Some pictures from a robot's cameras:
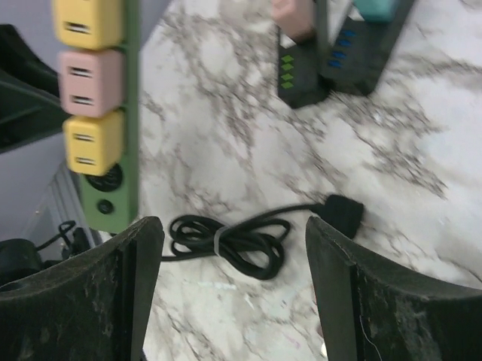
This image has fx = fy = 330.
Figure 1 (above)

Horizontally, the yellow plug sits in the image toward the left.
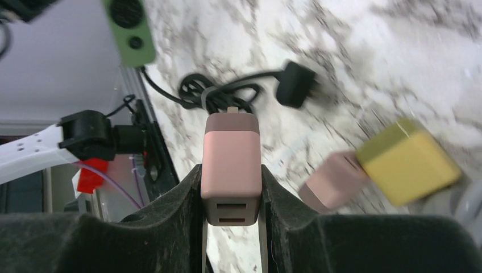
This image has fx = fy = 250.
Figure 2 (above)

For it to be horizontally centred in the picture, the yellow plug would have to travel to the left.
